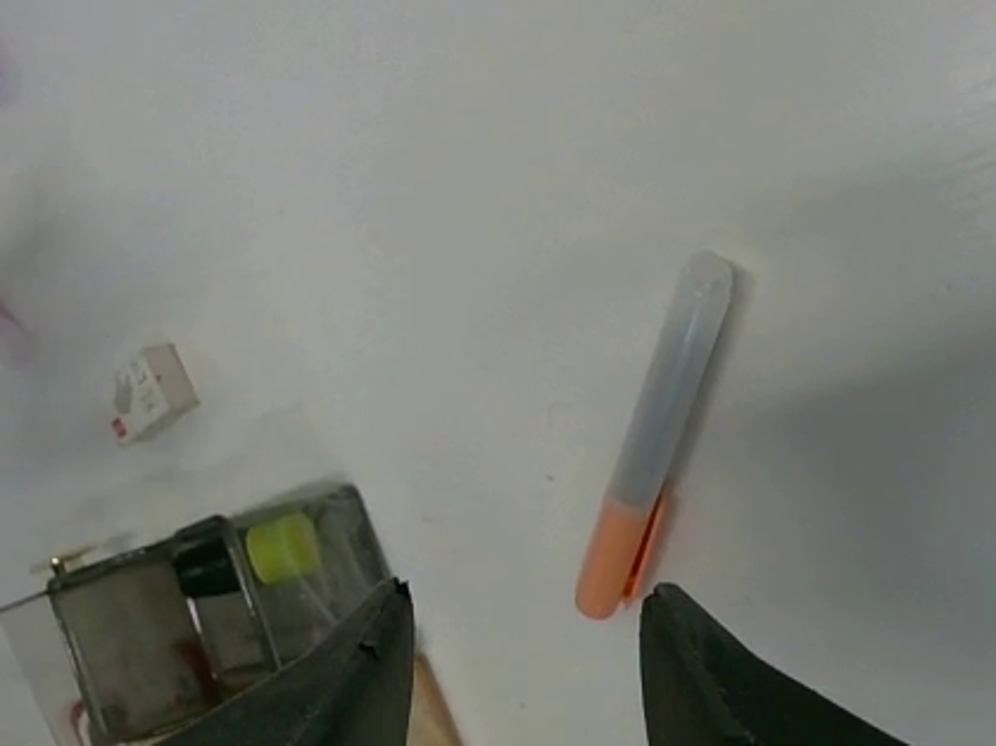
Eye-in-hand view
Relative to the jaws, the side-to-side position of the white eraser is seventeen centimetres left.
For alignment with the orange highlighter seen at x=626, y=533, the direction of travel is right.
